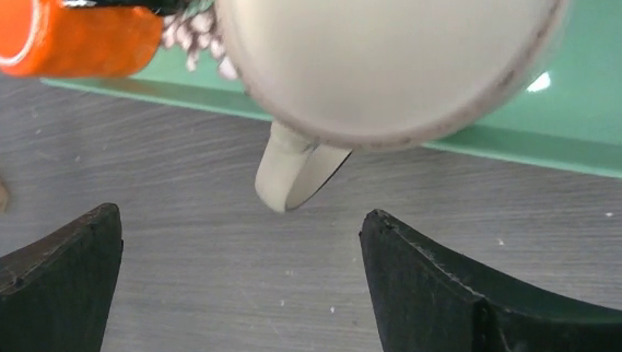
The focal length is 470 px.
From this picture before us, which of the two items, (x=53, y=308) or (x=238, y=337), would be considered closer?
(x=53, y=308)

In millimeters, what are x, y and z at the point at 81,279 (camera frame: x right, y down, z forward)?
(-55, 25, 107)

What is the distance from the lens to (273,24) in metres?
0.156

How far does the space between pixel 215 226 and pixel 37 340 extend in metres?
0.234

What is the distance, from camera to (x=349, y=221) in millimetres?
274

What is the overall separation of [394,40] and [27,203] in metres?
0.397

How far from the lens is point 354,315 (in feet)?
0.930

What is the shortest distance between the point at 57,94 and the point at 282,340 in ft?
0.875

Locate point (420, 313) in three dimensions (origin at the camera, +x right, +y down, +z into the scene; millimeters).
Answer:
(23, 29, 104)

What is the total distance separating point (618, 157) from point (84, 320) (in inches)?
8.05

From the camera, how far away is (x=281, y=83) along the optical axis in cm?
15.7

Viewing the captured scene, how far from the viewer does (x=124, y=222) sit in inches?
14.16

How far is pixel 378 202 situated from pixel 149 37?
0.178 m

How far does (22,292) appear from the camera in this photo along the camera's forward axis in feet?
0.259

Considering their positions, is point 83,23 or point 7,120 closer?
point 83,23

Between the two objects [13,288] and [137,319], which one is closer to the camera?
[13,288]

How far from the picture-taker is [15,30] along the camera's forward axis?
0.791ft

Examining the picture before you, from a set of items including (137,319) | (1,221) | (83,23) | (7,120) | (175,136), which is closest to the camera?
(83,23)

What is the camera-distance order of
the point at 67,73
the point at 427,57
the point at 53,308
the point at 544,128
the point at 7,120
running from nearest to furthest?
1. the point at 53,308
2. the point at 427,57
3. the point at 544,128
4. the point at 67,73
5. the point at 7,120

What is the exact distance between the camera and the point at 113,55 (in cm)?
27.8

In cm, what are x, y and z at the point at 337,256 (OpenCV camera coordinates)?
(1.4, 4.7, 28.1)

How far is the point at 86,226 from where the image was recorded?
0.116 meters
